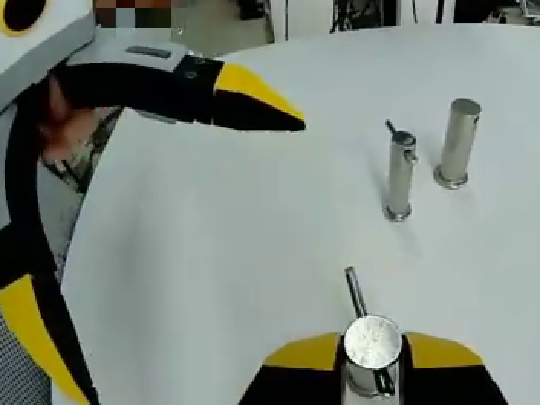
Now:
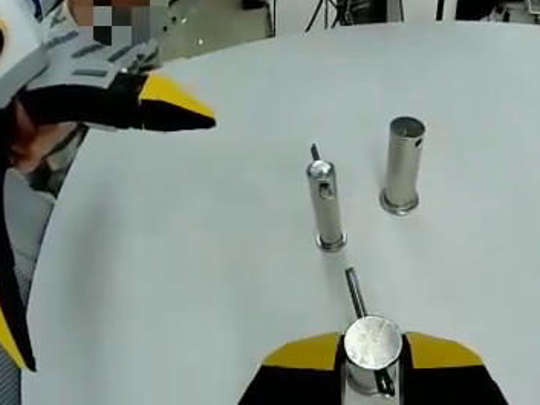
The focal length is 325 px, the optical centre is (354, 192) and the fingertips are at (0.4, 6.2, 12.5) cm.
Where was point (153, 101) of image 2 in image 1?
[232, 93]
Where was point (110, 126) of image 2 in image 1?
[170, 117]
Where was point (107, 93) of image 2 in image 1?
[172, 79]
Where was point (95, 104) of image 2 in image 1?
[156, 90]
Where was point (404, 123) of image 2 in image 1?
[462, 104]
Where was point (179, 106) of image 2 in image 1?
[263, 102]
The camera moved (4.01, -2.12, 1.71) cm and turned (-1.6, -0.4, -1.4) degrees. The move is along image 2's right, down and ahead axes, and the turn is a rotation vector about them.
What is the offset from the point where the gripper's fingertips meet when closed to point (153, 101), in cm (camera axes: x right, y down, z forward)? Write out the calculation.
Same point in image 1: (232, 93)
Lens distortion: too large to triangulate
Depth ~ 14.5 cm
Right of the camera ~ -10.8 cm
Down from the camera ~ -4.9 cm
Offset = (right, down, depth) - fingertips = (-10.8, -4.9, 14.5) - (0.4, 6.2, 12.5) = (-11.2, -11.1, 2.0) cm
Would the fingertips close on that exact spot? no
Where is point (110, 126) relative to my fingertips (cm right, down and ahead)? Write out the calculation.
Same point in image 1: (170, 117)
Lens distortion: too large to triangulate
Depth ~ 14.9 cm
Right of the camera ~ -14.4 cm
Down from the camera ~ -3.9 cm
Offset = (right, down, depth) - fingertips = (-14.4, -3.9, 14.9) - (0.4, 6.2, 12.5) = (-14.8, -10.1, 2.4) cm
Would the fingertips close on that exact spot? no
